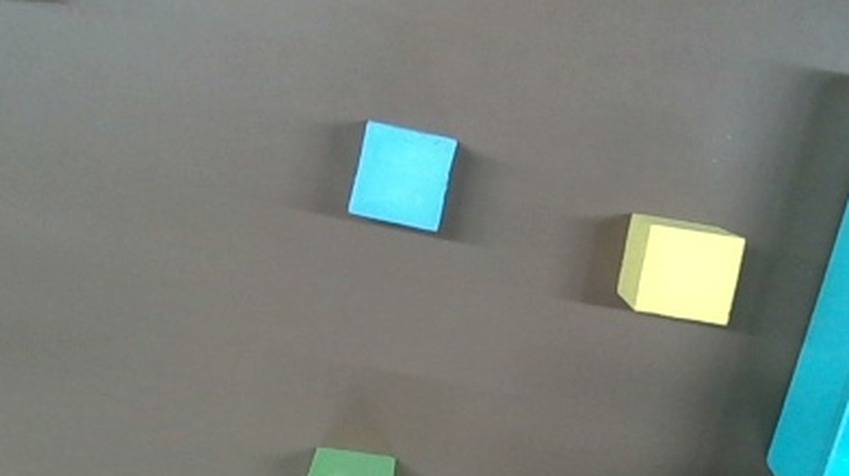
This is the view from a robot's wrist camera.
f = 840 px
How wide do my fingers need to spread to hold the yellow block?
roughly 0.076 m

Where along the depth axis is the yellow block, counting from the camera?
roughly 0.552 m

